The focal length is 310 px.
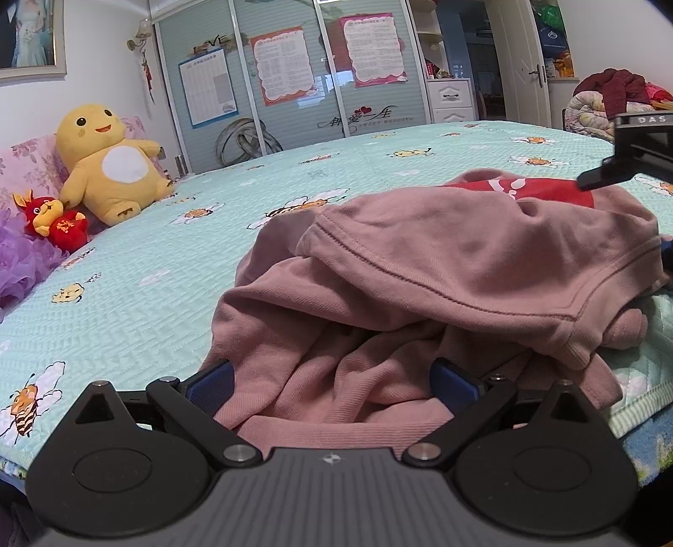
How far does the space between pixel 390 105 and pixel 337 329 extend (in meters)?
2.471

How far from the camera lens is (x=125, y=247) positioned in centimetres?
59.4

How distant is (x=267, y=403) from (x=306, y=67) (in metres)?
2.540

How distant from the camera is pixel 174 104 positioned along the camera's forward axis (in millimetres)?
2049

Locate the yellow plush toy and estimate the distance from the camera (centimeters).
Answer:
(109, 168), 94.0 centimeters

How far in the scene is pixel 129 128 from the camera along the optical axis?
4.414 feet

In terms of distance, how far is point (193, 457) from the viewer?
0.182 feet

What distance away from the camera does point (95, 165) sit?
89.9 cm

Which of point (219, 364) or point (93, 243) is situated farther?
point (93, 243)

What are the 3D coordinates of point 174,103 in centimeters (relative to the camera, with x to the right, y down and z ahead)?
(-130.3, -151.1, 203.9)

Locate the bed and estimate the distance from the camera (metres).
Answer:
(177, 269), 0.395 metres

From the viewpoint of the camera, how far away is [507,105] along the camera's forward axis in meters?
2.550

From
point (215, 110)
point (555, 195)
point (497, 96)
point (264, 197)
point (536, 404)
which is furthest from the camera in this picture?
point (497, 96)

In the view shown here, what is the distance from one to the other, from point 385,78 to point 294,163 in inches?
65.70

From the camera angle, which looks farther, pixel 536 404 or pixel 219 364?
pixel 219 364

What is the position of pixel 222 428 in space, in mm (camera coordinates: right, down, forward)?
(-27, 36, 69)

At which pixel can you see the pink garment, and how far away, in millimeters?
(463, 269), 125 millimeters

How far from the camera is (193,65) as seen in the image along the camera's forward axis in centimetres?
189.3

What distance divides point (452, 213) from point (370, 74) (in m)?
2.462

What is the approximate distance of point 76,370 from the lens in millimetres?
226
